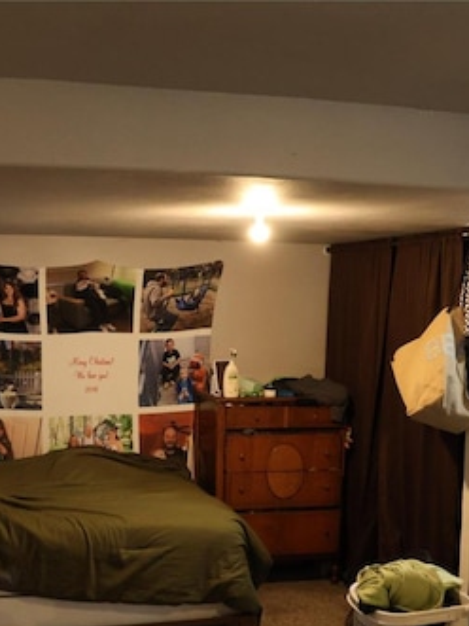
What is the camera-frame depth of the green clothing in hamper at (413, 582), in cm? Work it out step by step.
Edges: (351, 585), (461, 585)
Real span parallel to the image plane ≈ 38.0 cm
Apparent span = 461 − 351 = 110 px
Focal length ≈ 860 px
Depth = focal length × real span / apparent span = 860 × 38.0 / 110 = 297.1 cm
